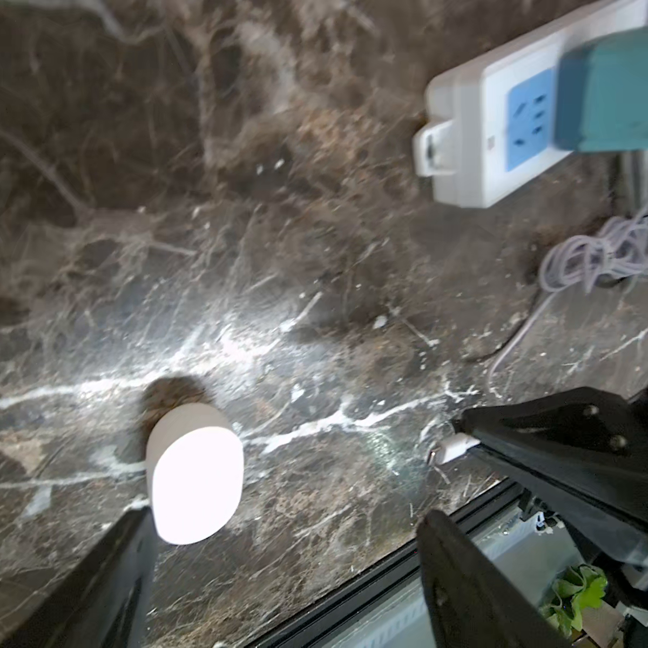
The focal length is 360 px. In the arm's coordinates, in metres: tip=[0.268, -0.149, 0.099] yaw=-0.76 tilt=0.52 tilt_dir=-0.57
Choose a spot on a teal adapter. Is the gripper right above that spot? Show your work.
Teal adapter: at (635, 79)
Going straight down, the gripper lands at: (191, 376)
Gap right in the picture ≈ 0.173 m
Gap up in the picture ≈ 0.114 m
Picture right, in the arm's axes = (cos(yaw), sin(yaw)) = (cos(-0.76), sin(-0.76)) = (0.725, -0.689)
Picture up, in the arm's axes = (-sin(yaw), cos(yaw)) = (0.689, 0.725)
Move = gap right × picture right + gap up × picture up = 0.173 × (0.725, -0.689) + 0.114 × (0.689, 0.725) = (0.204, -0.037) m
Target = tip + move = (0.268, -0.149) + (0.204, -0.037) = (0.472, -0.186) m
Distance to move = √(0.204² + (-0.037)²) = 0.207 m
Lined up (within 0.02 m)? 0.207 ≥ 0.02, so no
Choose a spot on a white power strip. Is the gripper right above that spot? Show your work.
White power strip: at (484, 147)
Going straight down, the gripper lands at: (191, 376)
Gap right in the picture ≈ 0.132 m
Gap up in the picture ≈ 0.091 m
Picture right, in the arm's axes = (cos(yaw), sin(yaw)) = (cos(-0.76), sin(-0.76)) = (0.725, -0.689)
Picture up, in the arm's axes = (-sin(yaw), cos(yaw)) = (0.689, 0.725)
Move = gap right × picture right + gap up × picture up = 0.132 × (0.725, -0.689) + 0.091 × (0.689, 0.725) = (0.158, -0.025) m
Target = tip + move = (0.268, -0.149) + (0.158, -0.025) = (0.426, -0.174) m
Distance to move = √(0.158² + (-0.025)²) = 0.160 m
Lined up (within 0.02 m)? 0.160 ≥ 0.02, so no
